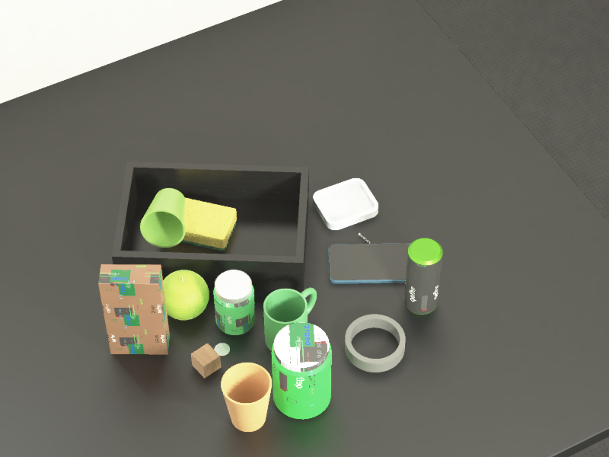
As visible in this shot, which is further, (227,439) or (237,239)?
(237,239)

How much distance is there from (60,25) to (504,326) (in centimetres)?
92.8

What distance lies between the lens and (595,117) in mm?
3873

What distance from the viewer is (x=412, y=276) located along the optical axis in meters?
2.348

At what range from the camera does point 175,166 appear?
2.518 meters

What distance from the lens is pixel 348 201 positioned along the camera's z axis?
2.562 m

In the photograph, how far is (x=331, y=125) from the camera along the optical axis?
2.678 m

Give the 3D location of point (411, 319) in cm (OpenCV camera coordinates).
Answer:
(16.8, 14.3, 241.1)

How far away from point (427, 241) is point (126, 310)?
0.467 metres

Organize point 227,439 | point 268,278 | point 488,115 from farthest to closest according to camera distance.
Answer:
1. point 488,115
2. point 268,278
3. point 227,439

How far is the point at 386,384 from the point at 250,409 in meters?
0.234

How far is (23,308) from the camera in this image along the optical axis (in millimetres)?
2429

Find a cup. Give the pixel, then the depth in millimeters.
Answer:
(165, 219), 2487 millimeters

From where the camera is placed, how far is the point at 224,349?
7.789ft

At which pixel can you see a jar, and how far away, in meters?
[301, 370], 2.195 meters

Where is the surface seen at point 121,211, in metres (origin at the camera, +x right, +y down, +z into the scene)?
(-0.293, -0.027, 2.457)

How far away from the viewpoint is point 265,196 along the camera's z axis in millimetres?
2558

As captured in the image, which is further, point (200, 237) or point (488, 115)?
point (488, 115)

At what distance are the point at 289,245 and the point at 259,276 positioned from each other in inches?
4.18
